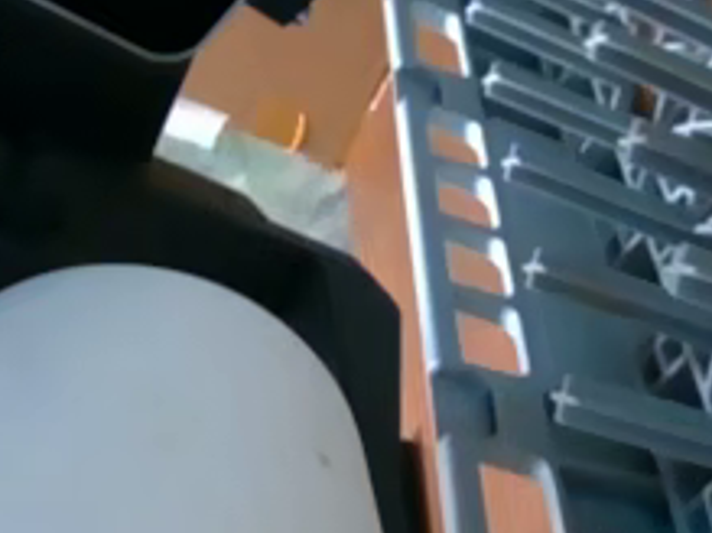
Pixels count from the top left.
Need depth of the spot at x=92, y=99 from the camera.
About 166 millimetres.

Which of the spot at x=460, y=284 or the spot at x=427, y=102 is the shorter distance from the camera?
The spot at x=460, y=284.

how far apart the spot at x=427, y=102 and the spot at x=92, y=99
About 320 millimetres.

Could you estimate how far the spot at x=40, y=60 is from the camera?
About 161 millimetres.

